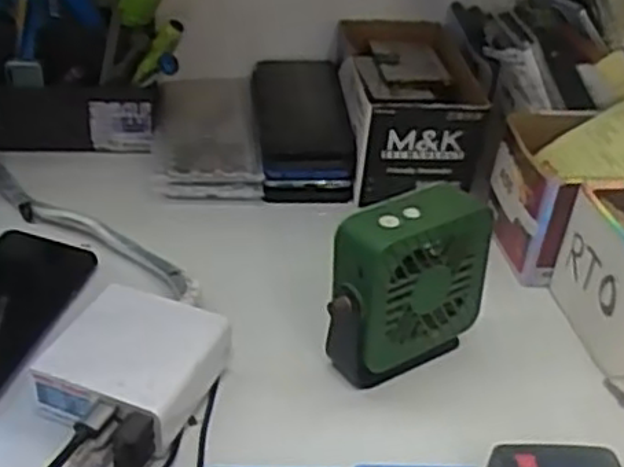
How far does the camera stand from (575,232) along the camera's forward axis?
0.568m

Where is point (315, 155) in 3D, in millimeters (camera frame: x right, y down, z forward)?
(3, -61, 654)

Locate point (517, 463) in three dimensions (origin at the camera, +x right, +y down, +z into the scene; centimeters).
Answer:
(10.6, 11.9, 43.0)

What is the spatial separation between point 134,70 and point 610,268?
1.315 ft

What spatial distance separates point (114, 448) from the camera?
0.427 meters

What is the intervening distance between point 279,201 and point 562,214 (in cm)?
22.3

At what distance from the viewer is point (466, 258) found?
1.647 ft

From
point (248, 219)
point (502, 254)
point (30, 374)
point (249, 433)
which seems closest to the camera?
point (30, 374)

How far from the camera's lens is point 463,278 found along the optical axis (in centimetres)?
51.2

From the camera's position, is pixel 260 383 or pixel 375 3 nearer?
pixel 260 383

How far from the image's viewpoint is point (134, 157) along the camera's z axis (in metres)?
0.724

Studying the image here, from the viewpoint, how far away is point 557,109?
64.4 cm

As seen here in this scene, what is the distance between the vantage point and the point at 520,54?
617mm

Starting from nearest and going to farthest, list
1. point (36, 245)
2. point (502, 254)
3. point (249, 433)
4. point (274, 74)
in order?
point (249, 433) → point (502, 254) → point (274, 74) → point (36, 245)

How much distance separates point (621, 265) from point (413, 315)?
0.469 ft

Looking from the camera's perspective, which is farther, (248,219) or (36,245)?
(36,245)

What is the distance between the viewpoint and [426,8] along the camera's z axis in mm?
819

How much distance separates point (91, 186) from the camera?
2.297 ft

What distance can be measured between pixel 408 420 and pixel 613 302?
0.497 ft

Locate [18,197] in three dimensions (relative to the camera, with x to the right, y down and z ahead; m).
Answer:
(-0.230, -0.029, 0.645)

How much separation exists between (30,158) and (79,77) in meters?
0.082

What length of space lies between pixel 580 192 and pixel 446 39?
247mm

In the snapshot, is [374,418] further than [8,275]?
No
